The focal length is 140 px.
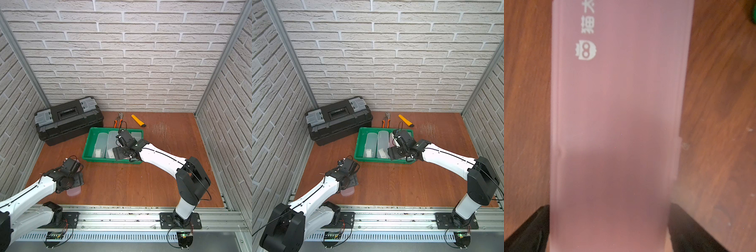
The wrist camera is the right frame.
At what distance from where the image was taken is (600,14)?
0.083 metres

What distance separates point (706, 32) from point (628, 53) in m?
0.053

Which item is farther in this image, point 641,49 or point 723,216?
point 723,216

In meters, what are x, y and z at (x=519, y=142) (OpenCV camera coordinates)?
(-0.077, 0.011, 0.089)

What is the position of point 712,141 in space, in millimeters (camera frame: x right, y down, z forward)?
(57, 10, 108)

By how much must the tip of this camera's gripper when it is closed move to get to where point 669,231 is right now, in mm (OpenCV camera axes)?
(39, 12, 3)

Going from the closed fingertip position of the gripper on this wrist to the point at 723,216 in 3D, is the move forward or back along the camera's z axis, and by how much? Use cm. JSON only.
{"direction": "forward", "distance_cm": 2.2}

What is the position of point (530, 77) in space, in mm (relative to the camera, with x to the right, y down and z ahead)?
(-67, -30, 86)

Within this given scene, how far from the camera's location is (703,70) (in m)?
0.102

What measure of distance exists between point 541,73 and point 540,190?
7.7 centimetres

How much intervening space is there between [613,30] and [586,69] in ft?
0.087

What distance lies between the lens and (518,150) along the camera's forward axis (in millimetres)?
89

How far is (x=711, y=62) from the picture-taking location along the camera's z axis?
0.335 ft

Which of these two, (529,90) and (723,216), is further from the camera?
(723,216)

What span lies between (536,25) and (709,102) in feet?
0.406

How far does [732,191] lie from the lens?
0.372 ft

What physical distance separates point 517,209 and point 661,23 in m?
0.155

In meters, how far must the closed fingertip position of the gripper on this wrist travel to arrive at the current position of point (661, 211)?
0.037

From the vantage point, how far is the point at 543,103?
0.291 feet

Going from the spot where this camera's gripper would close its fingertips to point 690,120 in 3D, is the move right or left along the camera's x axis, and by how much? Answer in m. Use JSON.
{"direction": "right", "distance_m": 0.054}

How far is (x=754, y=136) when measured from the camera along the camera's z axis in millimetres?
111

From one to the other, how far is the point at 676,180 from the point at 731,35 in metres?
0.096

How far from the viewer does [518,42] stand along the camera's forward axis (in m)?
0.084

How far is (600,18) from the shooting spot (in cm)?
8.3
